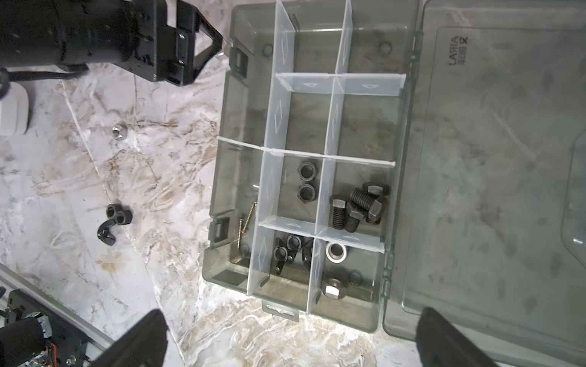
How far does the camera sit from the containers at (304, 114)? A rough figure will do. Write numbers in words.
Thirty-one centimetres.
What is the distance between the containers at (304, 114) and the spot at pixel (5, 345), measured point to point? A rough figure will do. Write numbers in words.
Fifty-five centimetres.
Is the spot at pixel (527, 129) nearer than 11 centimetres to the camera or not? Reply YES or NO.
NO.
